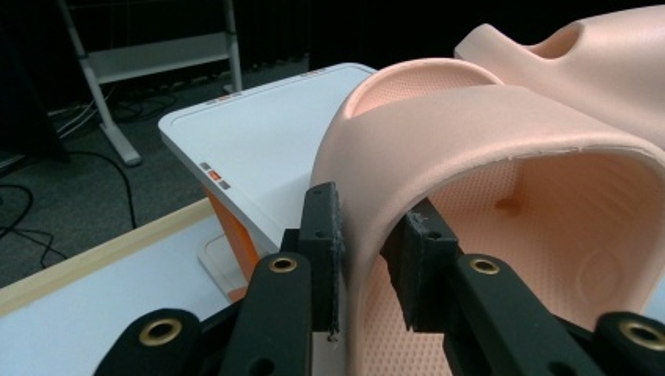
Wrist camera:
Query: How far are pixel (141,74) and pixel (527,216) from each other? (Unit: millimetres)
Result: 2012 millimetres.
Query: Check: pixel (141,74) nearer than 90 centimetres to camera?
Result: No.
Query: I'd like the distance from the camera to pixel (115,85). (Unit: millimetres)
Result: 1907 millimetres.
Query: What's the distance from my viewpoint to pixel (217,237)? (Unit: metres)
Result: 0.397 metres.
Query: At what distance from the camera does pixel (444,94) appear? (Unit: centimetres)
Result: 11.7 centimetres.
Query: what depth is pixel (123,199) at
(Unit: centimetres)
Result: 141.2 centimetres.
